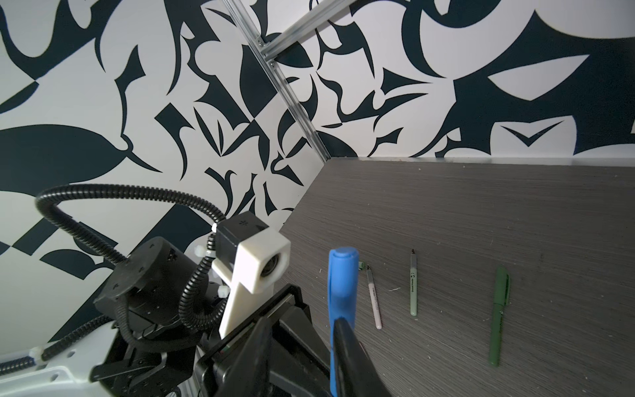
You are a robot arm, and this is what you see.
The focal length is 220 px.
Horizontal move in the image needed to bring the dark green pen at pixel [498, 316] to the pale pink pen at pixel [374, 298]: left.
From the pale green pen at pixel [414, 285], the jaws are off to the left as seen in the photo.
